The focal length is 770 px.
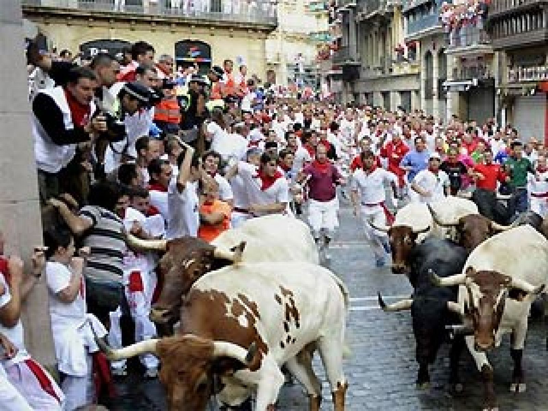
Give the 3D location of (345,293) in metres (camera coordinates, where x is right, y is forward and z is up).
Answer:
(0.64, 6.95, -0.79)

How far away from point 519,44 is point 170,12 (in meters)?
16.1

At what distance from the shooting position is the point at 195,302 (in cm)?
545

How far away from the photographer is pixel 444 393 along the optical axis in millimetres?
7613

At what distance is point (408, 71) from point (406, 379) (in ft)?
127

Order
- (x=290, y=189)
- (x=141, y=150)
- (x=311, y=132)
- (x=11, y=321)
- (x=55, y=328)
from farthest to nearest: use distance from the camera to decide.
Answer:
(x=311, y=132) > (x=290, y=189) > (x=141, y=150) > (x=55, y=328) > (x=11, y=321)

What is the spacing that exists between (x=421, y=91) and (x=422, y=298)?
36.6 metres

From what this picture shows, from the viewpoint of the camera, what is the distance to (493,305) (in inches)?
270

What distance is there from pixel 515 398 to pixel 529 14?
24500 mm

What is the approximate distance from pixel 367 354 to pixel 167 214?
276 centimetres

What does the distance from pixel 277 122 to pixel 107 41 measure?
636 inches

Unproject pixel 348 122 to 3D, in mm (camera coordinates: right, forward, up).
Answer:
(2596, 26953, 2906)

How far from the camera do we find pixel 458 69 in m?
37.2

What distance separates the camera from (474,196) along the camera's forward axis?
12125 millimetres

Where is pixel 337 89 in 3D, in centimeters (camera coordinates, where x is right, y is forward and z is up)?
(523, 6366, 957)

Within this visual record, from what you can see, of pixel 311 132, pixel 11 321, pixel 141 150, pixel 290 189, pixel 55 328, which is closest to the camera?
pixel 11 321

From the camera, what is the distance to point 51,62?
24.0 feet

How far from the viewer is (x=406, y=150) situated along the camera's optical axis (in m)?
17.5

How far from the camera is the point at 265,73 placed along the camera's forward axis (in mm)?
39062

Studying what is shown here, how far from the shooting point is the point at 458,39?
36.5 m

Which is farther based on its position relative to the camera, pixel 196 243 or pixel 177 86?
pixel 177 86

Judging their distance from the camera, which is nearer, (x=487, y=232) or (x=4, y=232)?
(x=4, y=232)

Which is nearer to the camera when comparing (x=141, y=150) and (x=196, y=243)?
(x=196, y=243)
